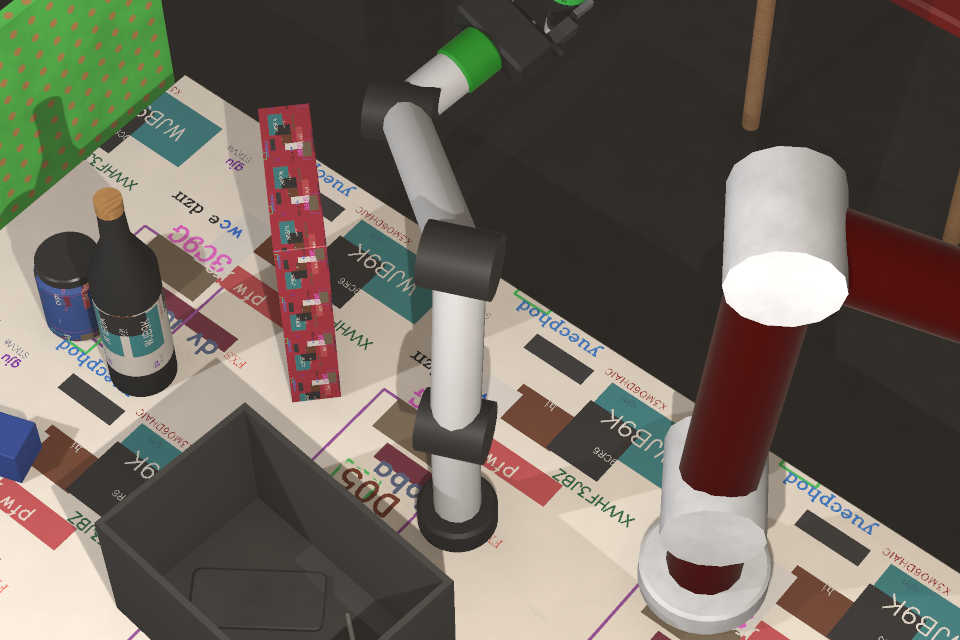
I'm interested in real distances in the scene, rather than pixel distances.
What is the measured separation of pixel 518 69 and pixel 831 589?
24.92 inches

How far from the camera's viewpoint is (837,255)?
193.3cm

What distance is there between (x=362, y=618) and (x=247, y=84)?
159.8cm

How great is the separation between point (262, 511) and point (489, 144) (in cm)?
137.1

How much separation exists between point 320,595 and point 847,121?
1666mm

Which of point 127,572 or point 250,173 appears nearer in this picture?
point 127,572

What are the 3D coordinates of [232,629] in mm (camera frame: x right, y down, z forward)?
(-256, 320, 2421)

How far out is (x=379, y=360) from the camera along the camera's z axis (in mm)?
2625

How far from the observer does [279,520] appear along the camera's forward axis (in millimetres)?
2499

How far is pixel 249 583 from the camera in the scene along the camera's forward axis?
96.21 inches

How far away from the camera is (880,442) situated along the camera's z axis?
342.1 centimetres

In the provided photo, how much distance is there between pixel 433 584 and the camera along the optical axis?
2.288m

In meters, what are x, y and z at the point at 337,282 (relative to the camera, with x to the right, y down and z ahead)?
(-0.164, -0.043, 2.690)

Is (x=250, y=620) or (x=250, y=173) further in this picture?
(x=250, y=173)

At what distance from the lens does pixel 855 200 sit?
3.690 metres

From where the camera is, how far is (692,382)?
3486 millimetres

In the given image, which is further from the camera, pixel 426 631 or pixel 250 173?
pixel 250 173
